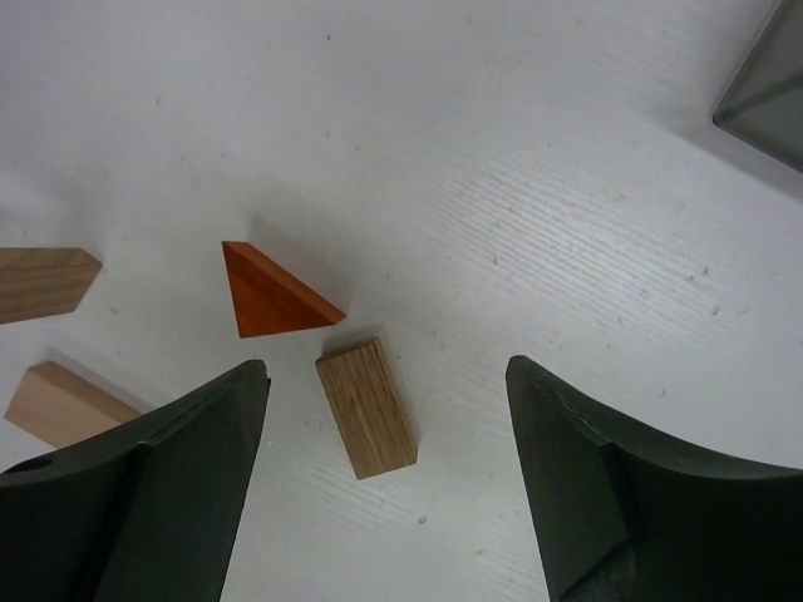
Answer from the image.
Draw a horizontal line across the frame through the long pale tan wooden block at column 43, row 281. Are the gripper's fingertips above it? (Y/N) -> N
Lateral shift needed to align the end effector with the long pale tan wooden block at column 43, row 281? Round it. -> Left: 6 inches
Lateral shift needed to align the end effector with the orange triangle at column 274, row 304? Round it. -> Left: 2 inches
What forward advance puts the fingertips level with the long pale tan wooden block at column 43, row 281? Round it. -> About 2 inches
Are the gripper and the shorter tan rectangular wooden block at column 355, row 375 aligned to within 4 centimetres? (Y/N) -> N
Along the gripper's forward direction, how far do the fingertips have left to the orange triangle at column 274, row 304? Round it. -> About 2 inches
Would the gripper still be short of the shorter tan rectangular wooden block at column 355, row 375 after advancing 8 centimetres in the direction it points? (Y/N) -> N
